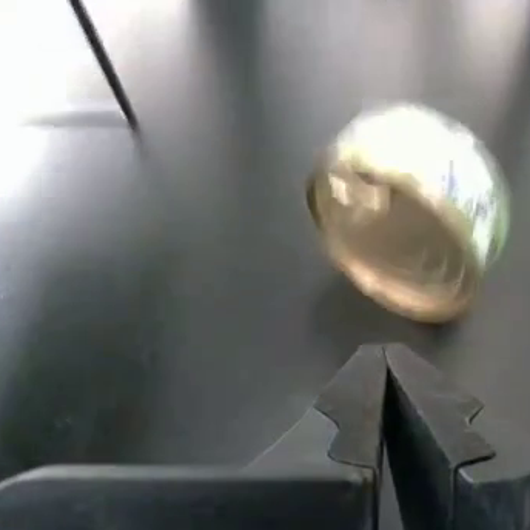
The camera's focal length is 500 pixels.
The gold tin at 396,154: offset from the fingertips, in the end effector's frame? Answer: 0.010 meters right, 0.037 meters up and 0.087 meters forward
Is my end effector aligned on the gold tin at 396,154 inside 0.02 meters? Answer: no
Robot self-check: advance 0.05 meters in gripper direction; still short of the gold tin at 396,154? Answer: yes
